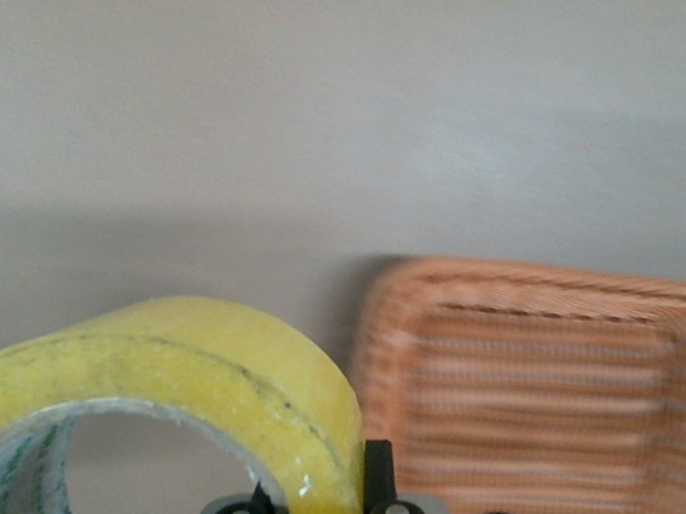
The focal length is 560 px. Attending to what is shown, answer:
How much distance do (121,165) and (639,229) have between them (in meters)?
0.302

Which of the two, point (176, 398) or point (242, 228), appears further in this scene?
point (242, 228)

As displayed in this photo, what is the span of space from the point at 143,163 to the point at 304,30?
111mm

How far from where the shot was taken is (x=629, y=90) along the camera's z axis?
317 mm

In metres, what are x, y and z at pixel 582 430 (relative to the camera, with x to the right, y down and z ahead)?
(0.151, 0.110, 0.340)

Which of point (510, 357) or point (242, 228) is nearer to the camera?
point (242, 228)

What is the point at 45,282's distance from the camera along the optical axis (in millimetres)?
306

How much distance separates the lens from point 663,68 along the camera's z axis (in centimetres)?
31.6

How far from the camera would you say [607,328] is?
0.332m

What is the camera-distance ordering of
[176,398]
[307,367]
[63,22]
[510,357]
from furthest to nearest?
[510,357], [63,22], [307,367], [176,398]

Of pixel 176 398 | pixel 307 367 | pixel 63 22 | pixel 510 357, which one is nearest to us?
pixel 176 398

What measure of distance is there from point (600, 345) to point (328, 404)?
0.861 feet

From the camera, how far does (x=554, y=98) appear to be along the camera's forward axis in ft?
1.030

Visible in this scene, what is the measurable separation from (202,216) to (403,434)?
17.3 centimetres

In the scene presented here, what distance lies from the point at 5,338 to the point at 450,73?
0.936 feet

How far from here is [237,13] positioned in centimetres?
29.4

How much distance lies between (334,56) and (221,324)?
21.1 centimetres

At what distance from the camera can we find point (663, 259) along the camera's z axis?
0.333 m

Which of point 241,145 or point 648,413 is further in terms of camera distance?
point 648,413

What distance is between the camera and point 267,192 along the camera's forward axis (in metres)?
0.307

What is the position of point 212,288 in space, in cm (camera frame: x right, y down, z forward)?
(-7.2, 1.8, 31.2)

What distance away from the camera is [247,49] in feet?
0.973

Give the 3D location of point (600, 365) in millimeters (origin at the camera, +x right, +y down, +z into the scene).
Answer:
(160, 68, 335)
